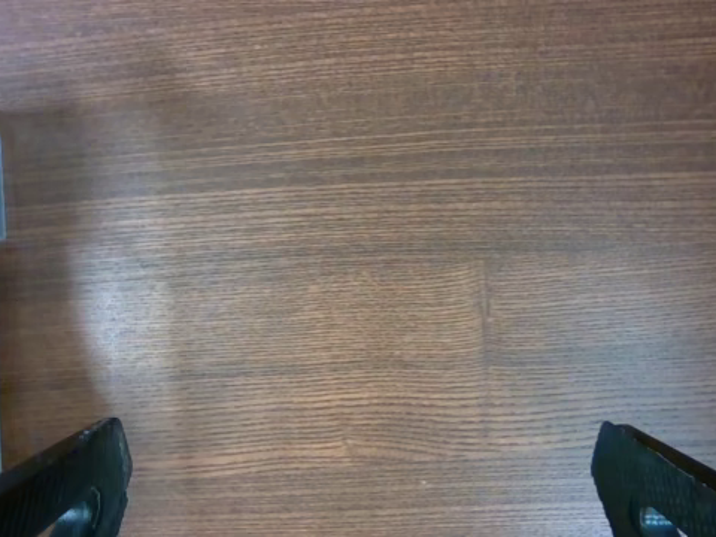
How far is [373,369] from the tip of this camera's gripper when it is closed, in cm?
16.1

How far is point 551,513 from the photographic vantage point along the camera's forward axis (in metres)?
0.247

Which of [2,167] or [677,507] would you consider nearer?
[677,507]

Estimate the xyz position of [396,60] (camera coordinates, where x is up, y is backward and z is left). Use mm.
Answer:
(113, -262, -21)

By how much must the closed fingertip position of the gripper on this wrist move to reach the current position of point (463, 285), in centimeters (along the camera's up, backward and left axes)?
(2.5, -15.9, -5.3)

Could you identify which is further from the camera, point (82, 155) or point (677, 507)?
point (82, 155)

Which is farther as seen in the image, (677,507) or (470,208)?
(470,208)

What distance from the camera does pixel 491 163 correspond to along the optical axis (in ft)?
0.842

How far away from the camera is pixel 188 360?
25.9cm

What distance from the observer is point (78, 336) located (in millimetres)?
263

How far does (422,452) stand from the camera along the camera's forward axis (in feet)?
0.824

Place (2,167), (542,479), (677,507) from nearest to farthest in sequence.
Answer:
(677,507)
(542,479)
(2,167)

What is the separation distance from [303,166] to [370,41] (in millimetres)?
78

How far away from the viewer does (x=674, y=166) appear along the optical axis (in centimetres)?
25.2

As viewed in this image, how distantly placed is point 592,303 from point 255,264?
180 mm

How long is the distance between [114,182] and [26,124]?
0.197 ft

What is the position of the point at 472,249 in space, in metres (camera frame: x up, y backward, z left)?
(0.010, -0.255, -0.061)

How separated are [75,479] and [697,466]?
0.097m

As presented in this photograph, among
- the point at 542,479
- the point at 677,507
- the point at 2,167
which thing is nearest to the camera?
the point at 677,507

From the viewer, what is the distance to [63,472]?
0.074 meters

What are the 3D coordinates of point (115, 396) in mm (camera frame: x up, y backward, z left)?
(-68, -260, 129)

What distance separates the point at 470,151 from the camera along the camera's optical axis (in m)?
0.257

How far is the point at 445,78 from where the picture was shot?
0.853 feet

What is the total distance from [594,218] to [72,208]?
281mm

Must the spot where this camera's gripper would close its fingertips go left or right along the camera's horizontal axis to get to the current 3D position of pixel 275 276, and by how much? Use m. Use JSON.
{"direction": "left", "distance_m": 0.047}

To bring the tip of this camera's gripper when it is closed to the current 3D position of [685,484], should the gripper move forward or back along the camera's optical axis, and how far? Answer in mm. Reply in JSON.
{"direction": "back", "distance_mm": 26}

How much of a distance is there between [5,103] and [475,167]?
261 mm
